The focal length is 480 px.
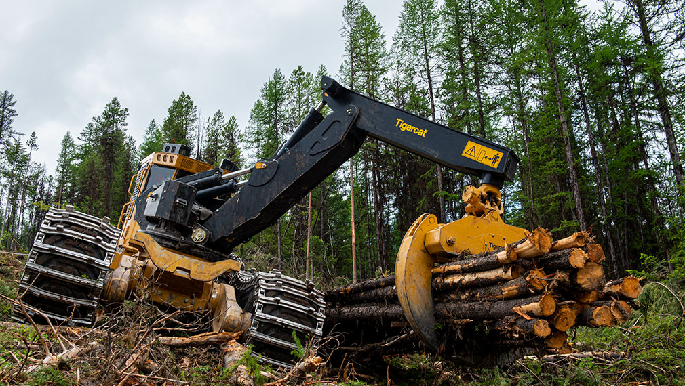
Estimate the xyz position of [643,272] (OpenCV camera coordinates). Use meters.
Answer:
(6.44, 1.71, 10.36)

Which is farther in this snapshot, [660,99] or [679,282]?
[660,99]

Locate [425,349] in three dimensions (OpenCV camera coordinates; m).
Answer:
(0.90, 1.71, 5.22)

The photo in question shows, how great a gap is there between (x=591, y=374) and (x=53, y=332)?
19.4ft

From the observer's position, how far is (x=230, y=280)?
7.43 metres

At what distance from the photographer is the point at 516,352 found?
191 inches

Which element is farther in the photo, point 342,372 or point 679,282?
point 679,282

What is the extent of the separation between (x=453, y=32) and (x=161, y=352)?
20.1 meters

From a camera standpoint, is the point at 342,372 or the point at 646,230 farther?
the point at 646,230

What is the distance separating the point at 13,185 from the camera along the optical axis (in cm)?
5106

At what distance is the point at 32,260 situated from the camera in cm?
514

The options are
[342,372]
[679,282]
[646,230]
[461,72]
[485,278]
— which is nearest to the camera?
[485,278]

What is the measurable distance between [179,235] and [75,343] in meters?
2.53

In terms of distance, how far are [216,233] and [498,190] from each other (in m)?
3.65

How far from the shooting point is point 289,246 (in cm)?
2860

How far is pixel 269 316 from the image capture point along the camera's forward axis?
551 centimetres

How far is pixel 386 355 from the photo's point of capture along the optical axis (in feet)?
21.6

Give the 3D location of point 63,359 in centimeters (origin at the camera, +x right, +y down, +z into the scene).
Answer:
(-194, 116, 333)

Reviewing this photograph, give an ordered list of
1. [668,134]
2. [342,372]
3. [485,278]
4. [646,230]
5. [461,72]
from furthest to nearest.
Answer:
[646,230] > [461,72] > [668,134] > [342,372] > [485,278]

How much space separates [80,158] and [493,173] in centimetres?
5216

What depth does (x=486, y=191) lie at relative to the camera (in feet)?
16.9

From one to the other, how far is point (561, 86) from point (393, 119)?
659 inches

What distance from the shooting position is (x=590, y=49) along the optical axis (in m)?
25.4
